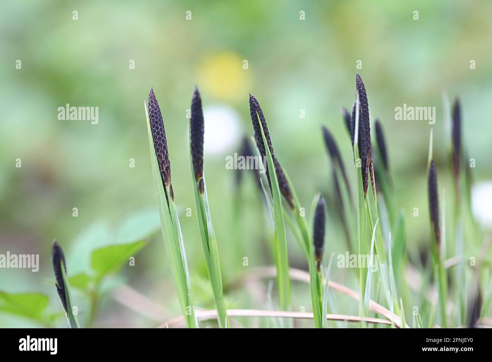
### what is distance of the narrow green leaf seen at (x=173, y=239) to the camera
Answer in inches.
That's 5.7 inches.

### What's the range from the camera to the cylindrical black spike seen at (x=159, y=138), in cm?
About 14.1 centimeters from the camera.

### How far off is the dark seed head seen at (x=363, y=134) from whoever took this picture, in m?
Around 0.141 meters.

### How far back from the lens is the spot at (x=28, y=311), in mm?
Its depth is about 176 millimeters.

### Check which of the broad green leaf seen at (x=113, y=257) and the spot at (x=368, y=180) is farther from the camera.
The broad green leaf seen at (x=113, y=257) lies farther out.

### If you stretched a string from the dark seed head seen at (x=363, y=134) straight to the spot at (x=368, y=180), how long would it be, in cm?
The distance is about 1.0 centimeters.

